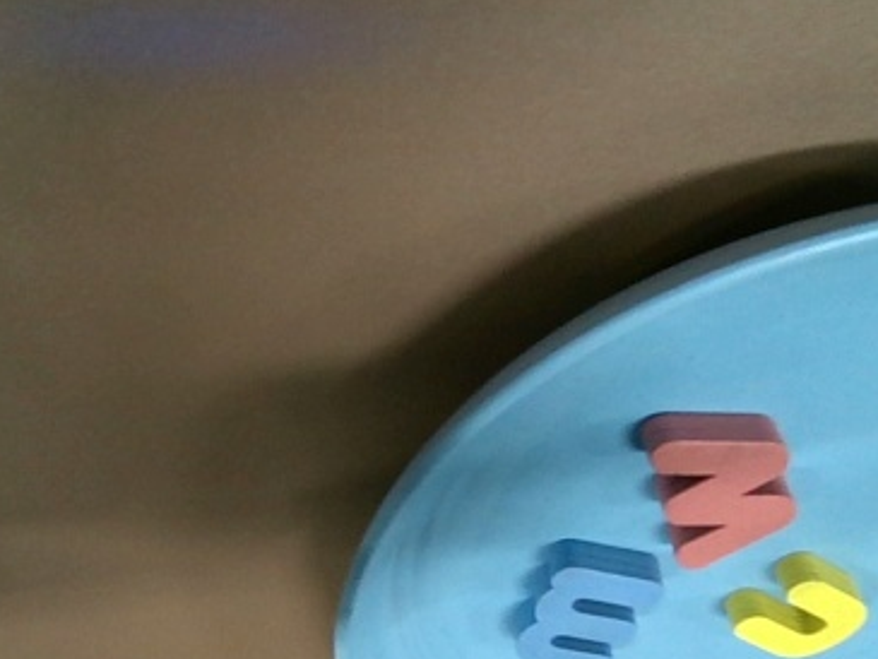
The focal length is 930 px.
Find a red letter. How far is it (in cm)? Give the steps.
Pixel: (715, 487)
Opposite edges: (661, 497), (787, 455)
Span in pixels = sqrt((787 - 661)^2 + (497 - 455)^2) = 133 px
Physical span ≈ 2.4 cm
Depth = focal length * physical span / span in pixels = 930 * 2.4 / 133 = 16.8 cm
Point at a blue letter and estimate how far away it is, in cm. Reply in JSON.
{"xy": [592, 604], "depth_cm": 20.2}
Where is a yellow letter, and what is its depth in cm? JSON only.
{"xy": [795, 609], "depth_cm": 20.5}
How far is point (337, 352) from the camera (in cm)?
16.6
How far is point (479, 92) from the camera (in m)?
0.134
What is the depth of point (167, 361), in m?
0.168
